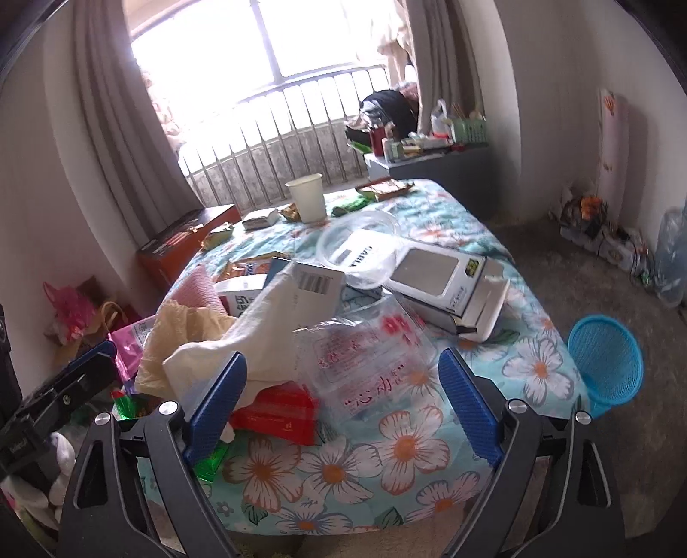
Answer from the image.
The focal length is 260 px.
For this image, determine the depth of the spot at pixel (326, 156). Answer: 2224 millimeters
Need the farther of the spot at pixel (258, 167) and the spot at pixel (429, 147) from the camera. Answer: The spot at pixel (258, 167)
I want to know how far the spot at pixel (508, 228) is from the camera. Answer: 1173 millimeters
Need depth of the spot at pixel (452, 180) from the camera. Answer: 1102 millimeters
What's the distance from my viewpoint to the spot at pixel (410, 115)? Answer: 1360 millimeters
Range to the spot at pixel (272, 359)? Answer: 190 millimeters
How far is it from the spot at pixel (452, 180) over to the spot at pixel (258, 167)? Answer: 1770 millimeters
